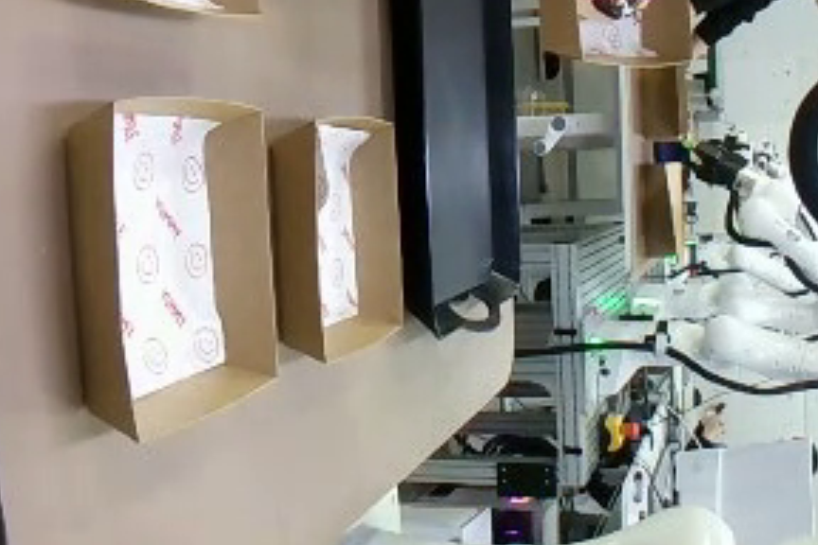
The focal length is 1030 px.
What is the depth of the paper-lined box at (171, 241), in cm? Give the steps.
Real size ≈ 15.5 cm
Endpoints: (164, 96), (182, 425)
Apparent size = sqrt((182 - 164)^2 + (425 - 96)^2) = 329 px
Depth = focal length * real size / apparent size = 1030 * 15.5 / 329 = 48.5 cm
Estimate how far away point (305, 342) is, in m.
0.60
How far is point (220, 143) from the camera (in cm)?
51.8
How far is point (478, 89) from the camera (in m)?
0.96
